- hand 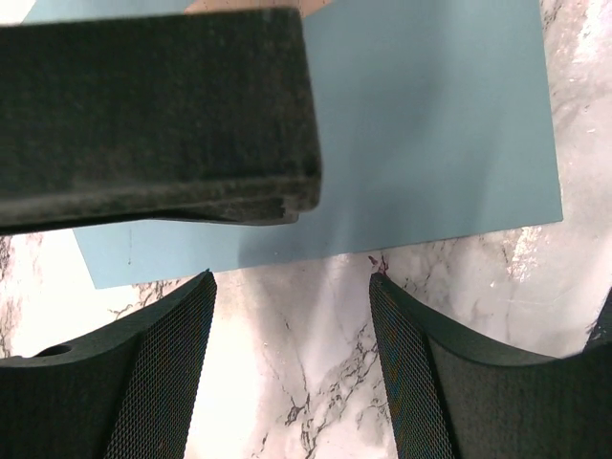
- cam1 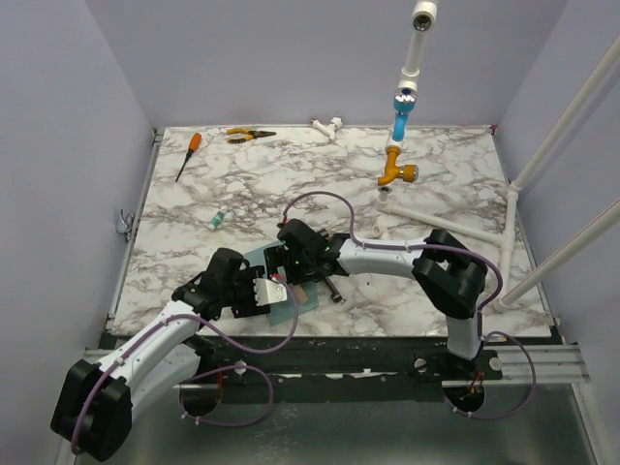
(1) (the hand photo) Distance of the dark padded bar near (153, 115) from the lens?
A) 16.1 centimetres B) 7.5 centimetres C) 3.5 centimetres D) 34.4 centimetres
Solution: C) 3.5 centimetres
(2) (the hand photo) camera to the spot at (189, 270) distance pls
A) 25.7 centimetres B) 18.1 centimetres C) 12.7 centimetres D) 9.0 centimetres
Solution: B) 18.1 centimetres
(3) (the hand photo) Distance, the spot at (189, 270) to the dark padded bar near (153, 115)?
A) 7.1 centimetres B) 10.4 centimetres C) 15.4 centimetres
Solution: C) 15.4 centimetres
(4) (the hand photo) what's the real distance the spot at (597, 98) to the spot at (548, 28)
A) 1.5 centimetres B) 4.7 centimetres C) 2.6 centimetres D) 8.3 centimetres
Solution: C) 2.6 centimetres
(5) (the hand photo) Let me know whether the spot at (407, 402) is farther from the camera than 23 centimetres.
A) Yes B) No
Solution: B) No
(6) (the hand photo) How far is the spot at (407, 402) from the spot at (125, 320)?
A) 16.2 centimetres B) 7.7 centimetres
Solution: B) 7.7 centimetres
